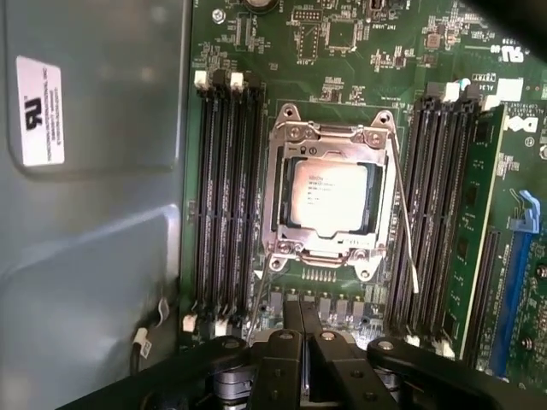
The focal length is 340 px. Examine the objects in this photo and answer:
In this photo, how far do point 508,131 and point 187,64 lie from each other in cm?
19.1

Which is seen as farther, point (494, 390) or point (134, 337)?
point (134, 337)

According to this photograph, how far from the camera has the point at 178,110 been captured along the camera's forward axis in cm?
19.9

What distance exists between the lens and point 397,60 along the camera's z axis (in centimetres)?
19.0

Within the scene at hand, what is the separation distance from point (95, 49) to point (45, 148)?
43 mm

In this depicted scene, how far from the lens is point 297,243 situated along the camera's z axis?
20.7 centimetres

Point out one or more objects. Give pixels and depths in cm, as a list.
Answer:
- cpu (329,196): 19.7 cm
- thin socket lever (407,229): 20.0 cm

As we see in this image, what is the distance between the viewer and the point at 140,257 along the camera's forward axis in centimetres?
18.0

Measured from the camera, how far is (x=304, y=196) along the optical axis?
199mm

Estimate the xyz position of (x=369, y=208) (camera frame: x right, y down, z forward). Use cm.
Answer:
(5.6, 0.0, 19.9)

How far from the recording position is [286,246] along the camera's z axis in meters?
0.207

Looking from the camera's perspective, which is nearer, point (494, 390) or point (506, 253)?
point (494, 390)

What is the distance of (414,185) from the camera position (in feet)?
0.643

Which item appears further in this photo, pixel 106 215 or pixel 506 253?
pixel 506 253

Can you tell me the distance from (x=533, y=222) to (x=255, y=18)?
193mm

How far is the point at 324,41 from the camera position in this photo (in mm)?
193

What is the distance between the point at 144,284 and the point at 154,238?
2.6cm

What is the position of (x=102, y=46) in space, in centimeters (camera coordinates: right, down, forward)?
(-6.4, -6.1, 12.6)
